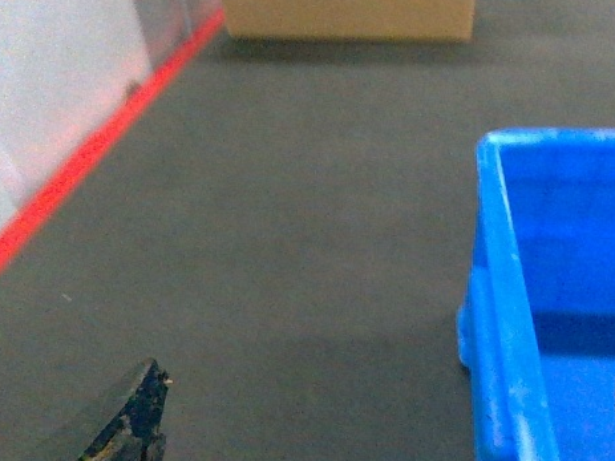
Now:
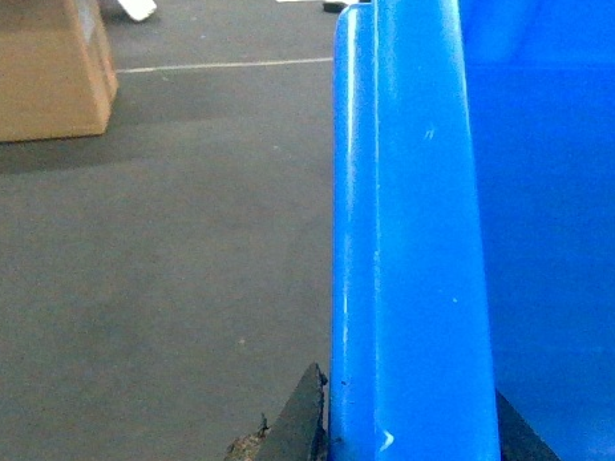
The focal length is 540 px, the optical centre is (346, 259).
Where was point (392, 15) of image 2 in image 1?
moved
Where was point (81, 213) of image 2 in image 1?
[469, 103]
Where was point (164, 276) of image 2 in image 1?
hidden
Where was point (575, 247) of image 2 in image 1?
out of view
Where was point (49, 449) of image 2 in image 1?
hidden
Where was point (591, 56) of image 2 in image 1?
out of view
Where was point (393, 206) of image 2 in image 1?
moved
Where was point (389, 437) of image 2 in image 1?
moved
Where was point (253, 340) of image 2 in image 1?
out of view
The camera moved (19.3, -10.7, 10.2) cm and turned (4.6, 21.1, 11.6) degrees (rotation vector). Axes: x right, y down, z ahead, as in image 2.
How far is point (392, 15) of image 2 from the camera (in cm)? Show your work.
Match in image 1: it moved, so can't triangulate
Estimated depth ~ 9.1 cm
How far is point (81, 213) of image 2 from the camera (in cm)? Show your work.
Match in image 1: (469, 103)
Lens distortion: small
Corrected for the turn = (469, 103) rotated by (-4.6, -21.1, -11.6) degrees = (240, 149)
Shift in x = 240 - 81 = 159 px
Pixels from centre = 240 - 346 = -106 px
Depth = (focal length * move right - pixels from centre * move ahead) / shift = (540 * 19.3 - (-106) * 10.2) / 159 = (10422 - (-1081.2)) / 159 = 11503.2 / 159 = 72.3 cm
